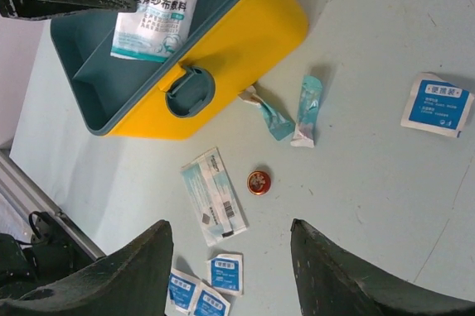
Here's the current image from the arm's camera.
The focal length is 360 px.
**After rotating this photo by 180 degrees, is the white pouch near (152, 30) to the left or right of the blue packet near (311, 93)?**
right

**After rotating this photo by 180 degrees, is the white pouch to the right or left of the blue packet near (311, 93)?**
right

